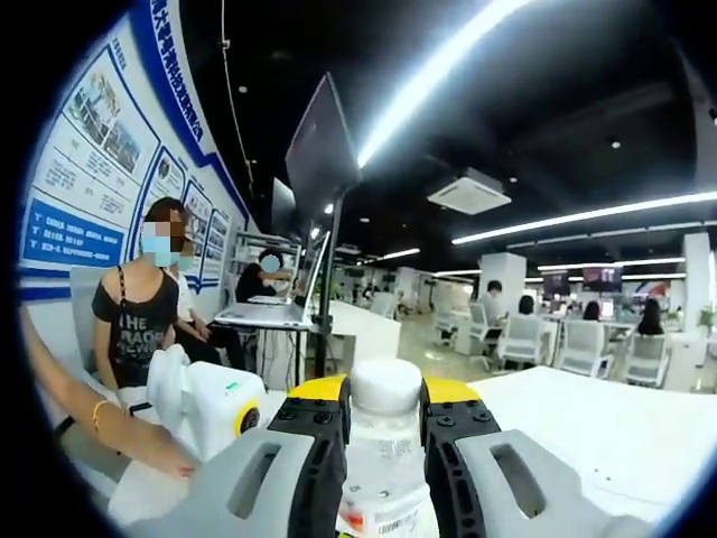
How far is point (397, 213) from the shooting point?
4.778 m

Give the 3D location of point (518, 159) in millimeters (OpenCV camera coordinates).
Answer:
(1776, -1460, 2452)

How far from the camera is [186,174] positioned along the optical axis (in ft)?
5.893

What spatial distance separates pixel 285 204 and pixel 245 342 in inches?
56.96

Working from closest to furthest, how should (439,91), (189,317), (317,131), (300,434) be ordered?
(300,434)
(317,131)
(189,317)
(439,91)

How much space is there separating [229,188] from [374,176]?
2.565 m

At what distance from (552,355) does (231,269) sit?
19.022 ft

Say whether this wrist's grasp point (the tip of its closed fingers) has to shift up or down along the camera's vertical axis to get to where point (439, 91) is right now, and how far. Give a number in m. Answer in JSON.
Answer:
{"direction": "up", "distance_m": 1.841}

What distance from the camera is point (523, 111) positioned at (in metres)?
1.694

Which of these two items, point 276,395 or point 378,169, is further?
point 378,169

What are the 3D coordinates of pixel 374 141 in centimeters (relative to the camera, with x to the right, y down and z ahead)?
(-6.4, -146.4, 237.9)

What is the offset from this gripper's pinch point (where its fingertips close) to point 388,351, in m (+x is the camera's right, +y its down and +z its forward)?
(0.054, 0.605, 1.803)

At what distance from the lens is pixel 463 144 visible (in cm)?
249.1

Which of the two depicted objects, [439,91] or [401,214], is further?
[401,214]

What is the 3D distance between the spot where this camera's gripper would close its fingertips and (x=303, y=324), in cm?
51.1

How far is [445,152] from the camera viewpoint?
273.5 centimetres

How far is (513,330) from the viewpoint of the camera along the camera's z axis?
8.383 feet

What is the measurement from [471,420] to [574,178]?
12.397ft

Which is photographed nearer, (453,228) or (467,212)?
(467,212)

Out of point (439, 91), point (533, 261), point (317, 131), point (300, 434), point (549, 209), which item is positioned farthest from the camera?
point (533, 261)

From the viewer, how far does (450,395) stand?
8.7 cm

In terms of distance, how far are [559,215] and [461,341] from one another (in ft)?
9.256

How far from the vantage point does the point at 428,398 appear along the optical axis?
0.088 meters

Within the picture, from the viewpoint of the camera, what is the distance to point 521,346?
2.454 meters

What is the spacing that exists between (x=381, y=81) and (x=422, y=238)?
394.8cm

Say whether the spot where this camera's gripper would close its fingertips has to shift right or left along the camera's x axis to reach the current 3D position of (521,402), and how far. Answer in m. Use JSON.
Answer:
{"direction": "right", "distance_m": 0.348}

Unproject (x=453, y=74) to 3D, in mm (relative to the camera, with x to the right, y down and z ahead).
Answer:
(666, -1821, 1542)
